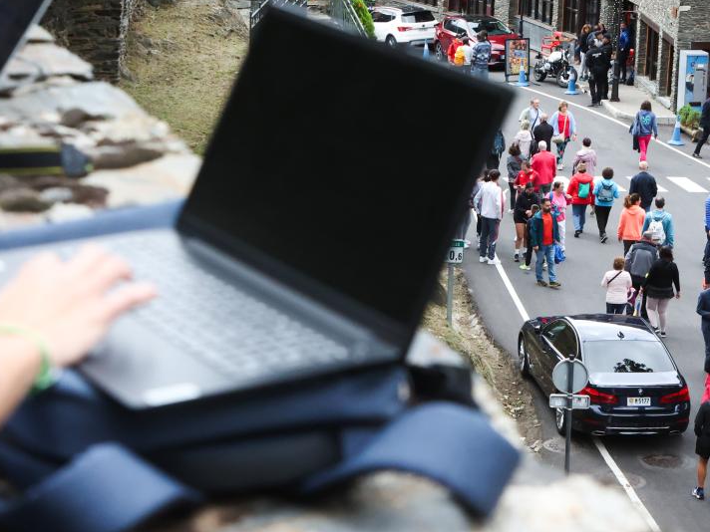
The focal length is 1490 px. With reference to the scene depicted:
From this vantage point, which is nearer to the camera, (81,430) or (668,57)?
(81,430)

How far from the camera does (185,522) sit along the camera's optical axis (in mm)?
2316

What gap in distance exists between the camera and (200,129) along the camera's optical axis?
66.6 feet

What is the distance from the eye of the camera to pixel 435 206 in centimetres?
246

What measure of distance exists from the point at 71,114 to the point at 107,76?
17683mm

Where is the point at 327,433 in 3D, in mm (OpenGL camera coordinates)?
(-43, -265, -2367)

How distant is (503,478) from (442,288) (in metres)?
18.2

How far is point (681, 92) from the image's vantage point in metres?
38.9

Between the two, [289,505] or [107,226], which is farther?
[107,226]

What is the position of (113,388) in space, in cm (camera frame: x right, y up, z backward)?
(-37, -19, -229)

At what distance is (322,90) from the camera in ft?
9.04

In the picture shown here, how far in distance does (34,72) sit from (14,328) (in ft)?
11.6

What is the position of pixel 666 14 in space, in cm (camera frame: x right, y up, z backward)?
(868, 702, -4110)

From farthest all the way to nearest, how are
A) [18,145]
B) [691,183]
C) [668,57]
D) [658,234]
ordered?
[668,57]
[691,183]
[658,234]
[18,145]

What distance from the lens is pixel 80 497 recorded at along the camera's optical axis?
2137mm

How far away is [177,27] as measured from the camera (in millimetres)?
28045

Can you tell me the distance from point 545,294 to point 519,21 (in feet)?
106

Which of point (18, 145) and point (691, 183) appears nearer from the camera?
point (18, 145)

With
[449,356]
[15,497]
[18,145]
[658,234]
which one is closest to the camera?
[15,497]

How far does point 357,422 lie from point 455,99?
0.55 metres

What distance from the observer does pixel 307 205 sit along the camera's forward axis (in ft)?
9.11

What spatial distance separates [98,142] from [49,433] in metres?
2.43

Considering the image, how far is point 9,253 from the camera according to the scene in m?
2.99
